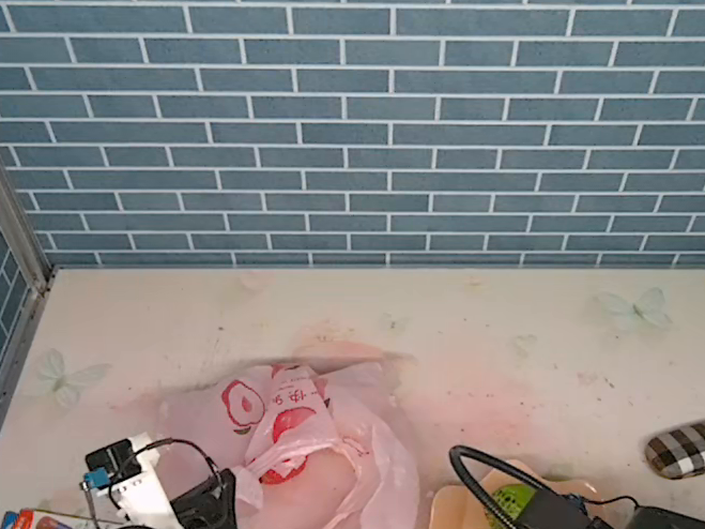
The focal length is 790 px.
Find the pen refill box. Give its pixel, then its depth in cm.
(15, 527), 94.2 cm
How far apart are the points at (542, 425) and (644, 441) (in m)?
0.131
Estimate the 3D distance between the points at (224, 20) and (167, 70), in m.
0.106
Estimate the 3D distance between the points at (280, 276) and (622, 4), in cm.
61.6
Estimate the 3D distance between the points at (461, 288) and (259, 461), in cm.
49.1
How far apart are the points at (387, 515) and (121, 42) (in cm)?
66.2
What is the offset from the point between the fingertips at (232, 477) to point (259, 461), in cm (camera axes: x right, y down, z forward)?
0.7, 0.3, 11.7
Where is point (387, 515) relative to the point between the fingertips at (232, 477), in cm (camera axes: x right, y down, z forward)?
14.7, 6.0, 10.6
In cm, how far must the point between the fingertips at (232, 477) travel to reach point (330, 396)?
21.5
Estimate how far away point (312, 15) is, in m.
0.949
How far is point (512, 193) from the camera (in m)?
1.162
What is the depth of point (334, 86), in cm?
102.3
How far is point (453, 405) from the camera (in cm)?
107.6
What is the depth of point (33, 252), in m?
1.220
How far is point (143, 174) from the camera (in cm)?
112.8
